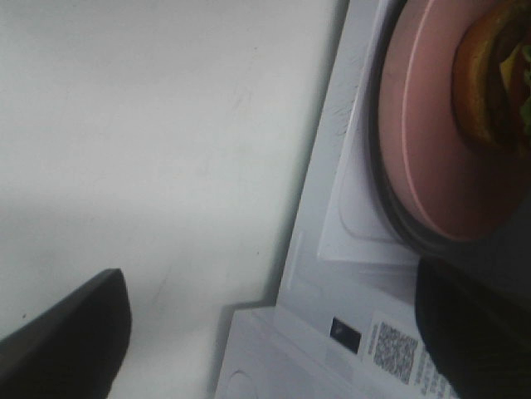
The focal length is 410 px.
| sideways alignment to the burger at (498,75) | 0.142m to the right. |
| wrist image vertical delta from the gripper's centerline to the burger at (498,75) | 0.044m up. |
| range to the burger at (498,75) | 0.250m. |
